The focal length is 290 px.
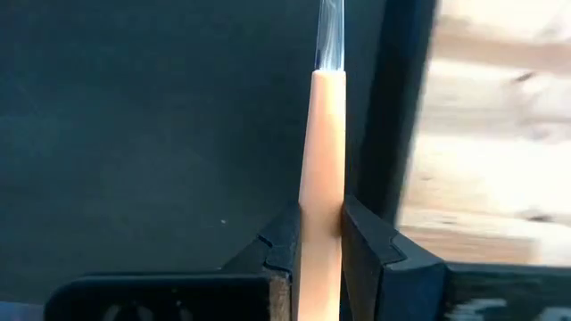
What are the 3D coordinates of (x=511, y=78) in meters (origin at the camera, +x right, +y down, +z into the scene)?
(0.129, -0.049, 0.168)

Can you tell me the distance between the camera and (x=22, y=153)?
17.5 cm

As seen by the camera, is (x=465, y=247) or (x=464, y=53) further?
(x=465, y=247)

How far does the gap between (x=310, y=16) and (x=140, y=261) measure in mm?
184

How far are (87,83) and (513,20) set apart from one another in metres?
0.248

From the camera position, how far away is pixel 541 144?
174 mm

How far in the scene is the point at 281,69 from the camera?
0.543 feet

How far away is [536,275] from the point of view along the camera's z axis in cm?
3.5

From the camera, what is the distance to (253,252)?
0.065 meters

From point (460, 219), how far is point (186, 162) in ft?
0.574

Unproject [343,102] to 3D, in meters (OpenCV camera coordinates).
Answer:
(0.018, -0.020, 0.097)

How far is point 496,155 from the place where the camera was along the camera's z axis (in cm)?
17.5

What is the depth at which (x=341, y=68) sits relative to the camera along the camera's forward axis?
0.098 meters

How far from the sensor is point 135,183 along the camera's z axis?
0.178 m

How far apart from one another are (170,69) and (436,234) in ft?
0.629

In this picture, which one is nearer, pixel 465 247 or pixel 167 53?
pixel 167 53

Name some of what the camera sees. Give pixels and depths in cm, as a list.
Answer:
- fork (326, 134): 9.6 cm
- tray (161, 134): 17.2 cm
